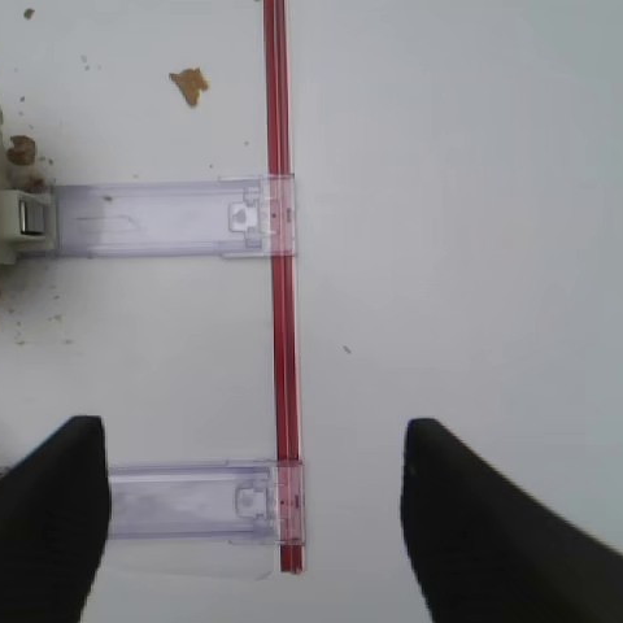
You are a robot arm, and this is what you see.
From the camera's spot, on which side of the red strip at 286,383 should I tell someone to look for the crumb at 191,81, left or right?
Left.

The gripper is over the red strip at 286,383 and must go to the crumb at 191,81. Which way across the image should it move, left or right?
Left.

